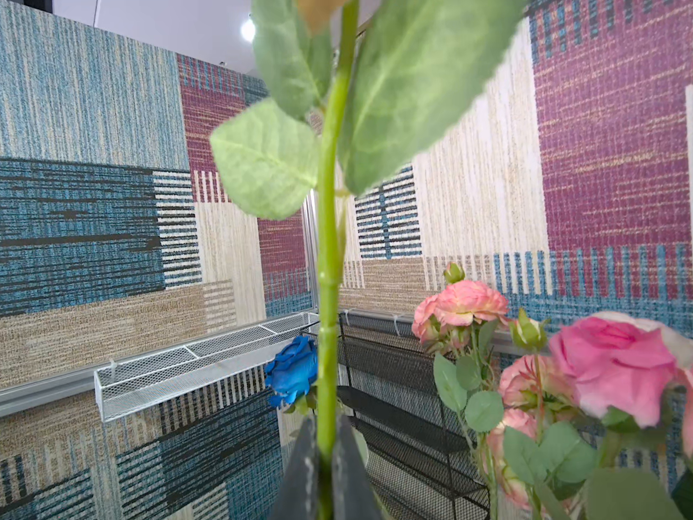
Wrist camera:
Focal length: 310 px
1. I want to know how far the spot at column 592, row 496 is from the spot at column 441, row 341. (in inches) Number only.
7.9
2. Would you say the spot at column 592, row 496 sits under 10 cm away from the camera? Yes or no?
No.
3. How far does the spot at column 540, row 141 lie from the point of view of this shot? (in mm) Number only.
450
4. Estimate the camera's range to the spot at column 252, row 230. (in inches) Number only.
27.4
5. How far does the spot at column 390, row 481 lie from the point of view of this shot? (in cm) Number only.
68.1
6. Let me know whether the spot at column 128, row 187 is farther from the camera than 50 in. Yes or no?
No.
